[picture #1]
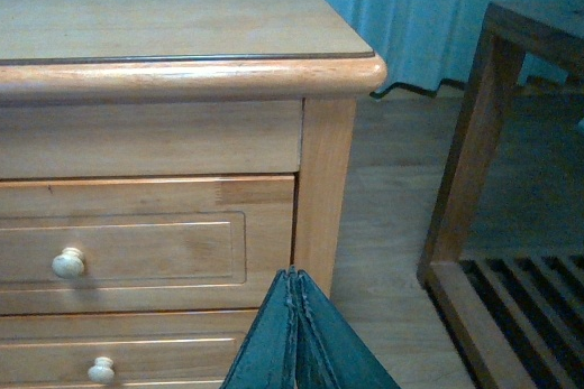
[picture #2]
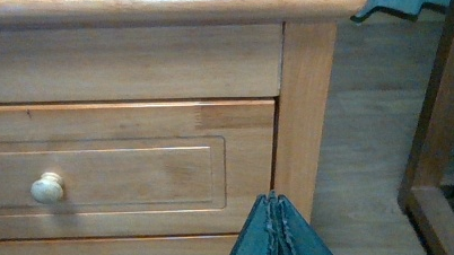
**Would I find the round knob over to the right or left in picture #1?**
Left

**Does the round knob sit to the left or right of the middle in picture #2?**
Left

